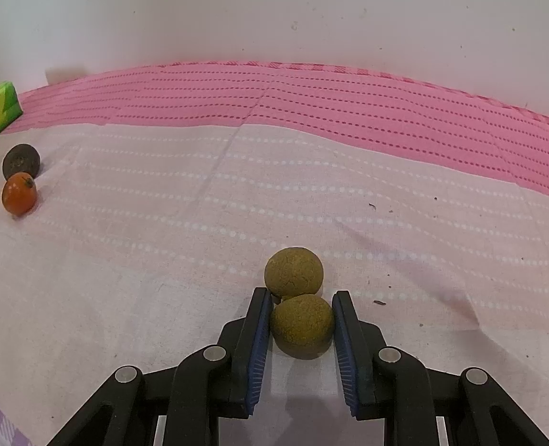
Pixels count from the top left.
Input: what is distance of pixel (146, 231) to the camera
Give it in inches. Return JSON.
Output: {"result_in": 6.2}
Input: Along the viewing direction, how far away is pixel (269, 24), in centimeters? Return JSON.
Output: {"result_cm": 28.2}
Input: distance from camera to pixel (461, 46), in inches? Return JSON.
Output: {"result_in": 9.4}
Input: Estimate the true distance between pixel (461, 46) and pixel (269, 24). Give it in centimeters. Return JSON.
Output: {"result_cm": 22.2}
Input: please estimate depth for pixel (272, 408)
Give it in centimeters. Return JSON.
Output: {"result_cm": 9.9}
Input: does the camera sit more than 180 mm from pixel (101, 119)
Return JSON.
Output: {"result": true}
